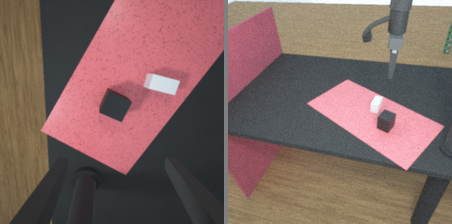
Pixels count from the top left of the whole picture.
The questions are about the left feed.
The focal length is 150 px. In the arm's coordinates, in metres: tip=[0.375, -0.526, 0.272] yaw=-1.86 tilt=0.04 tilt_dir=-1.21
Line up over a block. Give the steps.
Block: pixel (114, 105)
Where the gripper would land: (107, 104)
Error right in the picture ≈ 0.017 m
Error up in the picture ≈ -0.001 m
Picture right, in the arm's axes = (cos(yaw), sin(yaw)) = (cos(-1.86), sin(-1.86)) = (-0.285, -0.958)
Picture up, in the arm's axes = (-sin(yaw), cos(yaw)) = (0.958, -0.285)
Move = error right · picture right + error up · picture up = 0.017 · (-0.285, -0.958) + (-0.001) · (0.958, -0.285) = (-0.006, -0.016) m
Goal = tip + move = (0.375, -0.526) + (-0.006, -0.016) = (0.369, -0.542) m
Distance to move = √((-0.006)² + (-0.016)²) = 0.017 m
Already lined up (within 0.02 m)? 0.017 < 0.02, so yes
